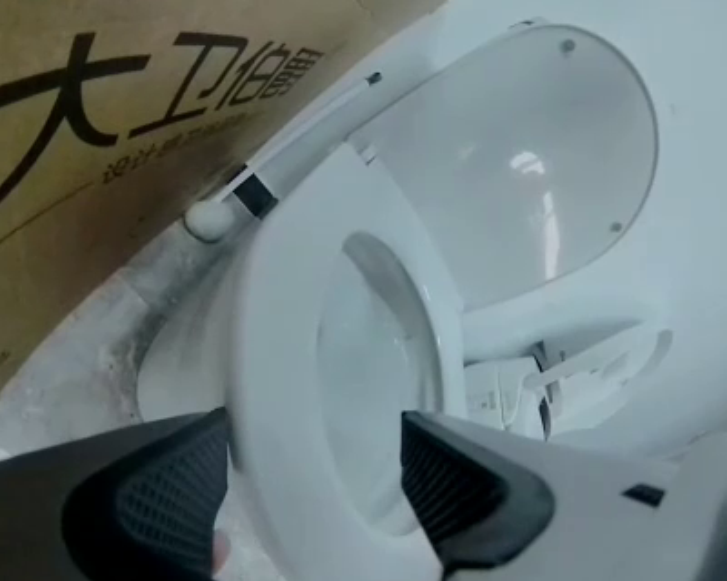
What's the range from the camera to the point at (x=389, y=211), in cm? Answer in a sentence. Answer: Seen from the camera, the point at (x=389, y=211) lies at a depth of 33.7 centimetres.
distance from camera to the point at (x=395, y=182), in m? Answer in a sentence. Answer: Measured from the camera, the point at (x=395, y=182) is 0.357 metres away.
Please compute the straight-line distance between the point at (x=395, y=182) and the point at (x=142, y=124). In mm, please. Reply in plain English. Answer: Straight-line distance, the point at (x=395, y=182) to the point at (x=142, y=124): 301 millimetres.
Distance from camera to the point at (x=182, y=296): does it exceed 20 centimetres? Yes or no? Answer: yes
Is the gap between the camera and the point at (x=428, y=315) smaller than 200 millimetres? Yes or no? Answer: no
